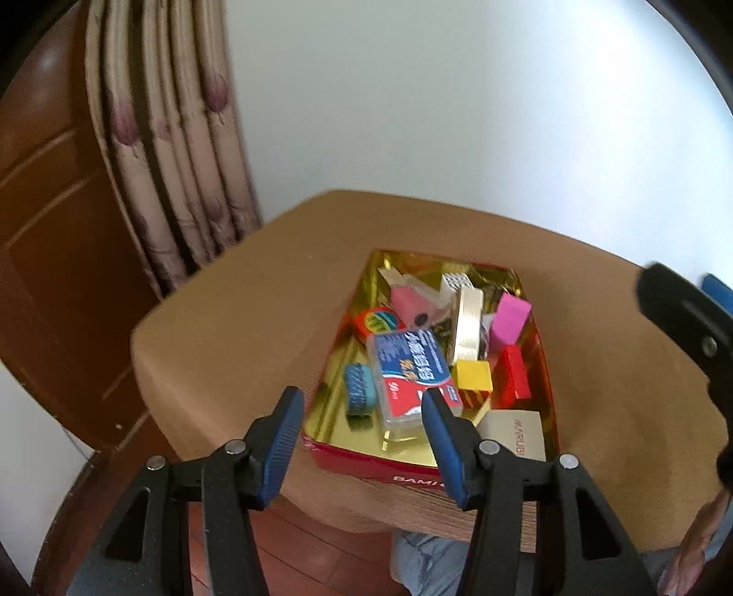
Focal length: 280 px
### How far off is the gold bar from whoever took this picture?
about 24 cm

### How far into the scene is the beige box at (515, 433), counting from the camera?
about 16 cm

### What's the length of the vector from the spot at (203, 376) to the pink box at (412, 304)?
about 22 cm

